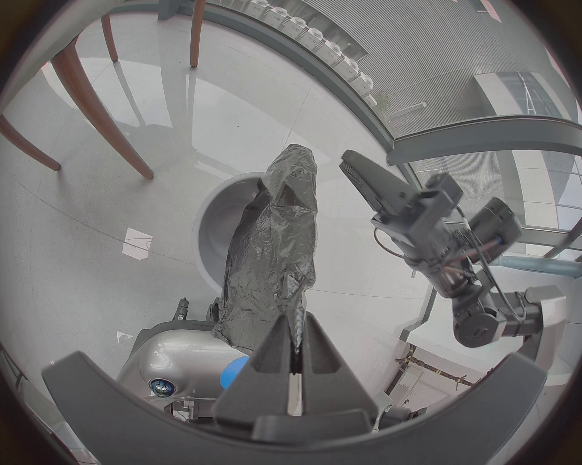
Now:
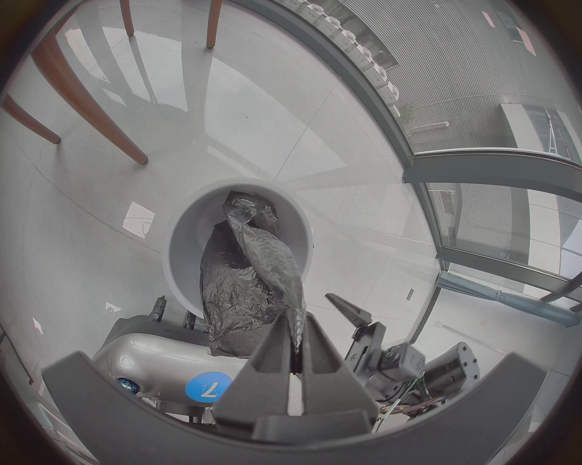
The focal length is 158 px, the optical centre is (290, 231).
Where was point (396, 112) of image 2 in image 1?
[373, 101]
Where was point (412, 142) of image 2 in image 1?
[392, 127]
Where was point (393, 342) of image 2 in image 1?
[407, 322]
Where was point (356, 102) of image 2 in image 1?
[332, 99]
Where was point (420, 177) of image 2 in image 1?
[404, 157]
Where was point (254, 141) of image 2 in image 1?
[247, 148]
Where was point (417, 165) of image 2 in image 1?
[398, 147]
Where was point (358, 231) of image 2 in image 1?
[353, 217]
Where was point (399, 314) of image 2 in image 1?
[407, 293]
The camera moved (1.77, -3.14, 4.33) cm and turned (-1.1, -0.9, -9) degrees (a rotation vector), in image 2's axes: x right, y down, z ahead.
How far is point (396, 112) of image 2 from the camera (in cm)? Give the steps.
In image 1: (373, 101)
Lens distortion: too large to triangulate
Depth ≈ 54.5 cm
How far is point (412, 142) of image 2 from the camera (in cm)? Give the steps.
In image 1: (392, 127)
Lens distortion: too large to triangulate
Depth ≈ 64.4 cm
